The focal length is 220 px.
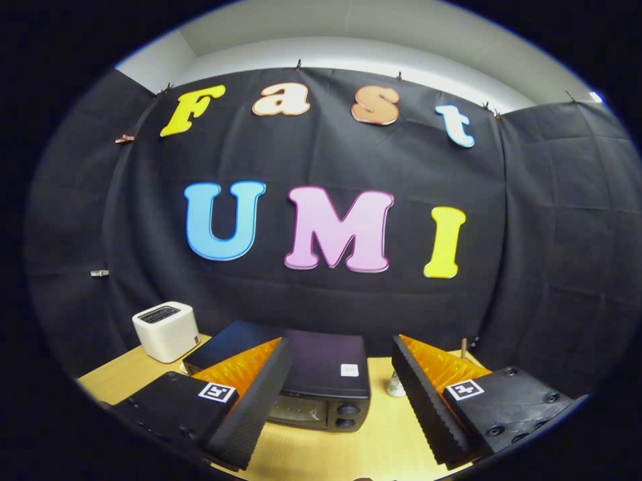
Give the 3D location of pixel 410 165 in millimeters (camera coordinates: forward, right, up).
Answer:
(696, 314, 315)

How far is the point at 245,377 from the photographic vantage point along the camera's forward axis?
0.285 feet

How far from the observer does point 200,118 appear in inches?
26.67

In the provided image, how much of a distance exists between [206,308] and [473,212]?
1091 millimetres

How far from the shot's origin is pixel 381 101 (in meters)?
0.688

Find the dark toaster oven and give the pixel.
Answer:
(328, 374)

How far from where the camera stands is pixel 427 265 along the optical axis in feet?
2.296

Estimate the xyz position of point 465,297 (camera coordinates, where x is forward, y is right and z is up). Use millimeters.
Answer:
(706, 571, -259)

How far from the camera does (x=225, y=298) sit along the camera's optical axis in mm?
682

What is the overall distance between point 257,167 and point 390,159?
0.460 metres

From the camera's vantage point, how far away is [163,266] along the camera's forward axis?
2.189 feet

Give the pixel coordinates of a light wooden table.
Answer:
(365, 441)

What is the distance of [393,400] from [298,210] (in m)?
0.669

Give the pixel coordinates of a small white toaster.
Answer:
(166, 331)

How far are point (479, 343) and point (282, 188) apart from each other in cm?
112.2

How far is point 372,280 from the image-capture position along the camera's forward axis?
693 millimetres

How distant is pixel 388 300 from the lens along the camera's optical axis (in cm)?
69.6
